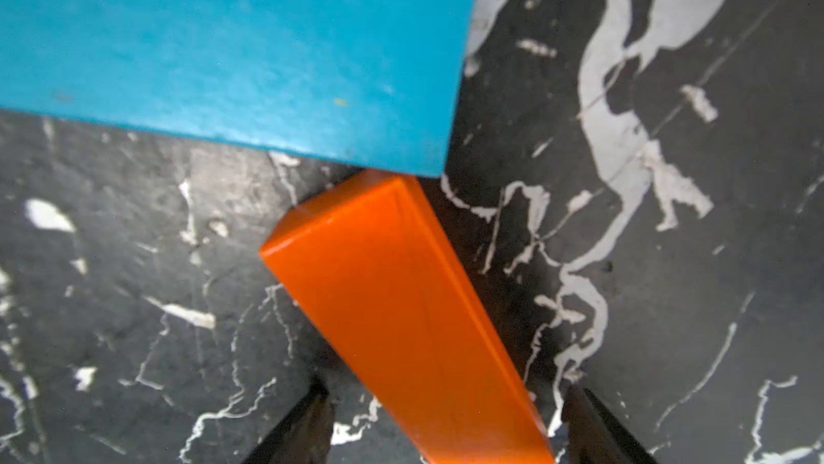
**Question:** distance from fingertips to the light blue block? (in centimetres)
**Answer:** 9.3

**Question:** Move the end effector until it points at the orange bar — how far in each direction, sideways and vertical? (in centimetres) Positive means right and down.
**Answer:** (-1.7, -5.4)

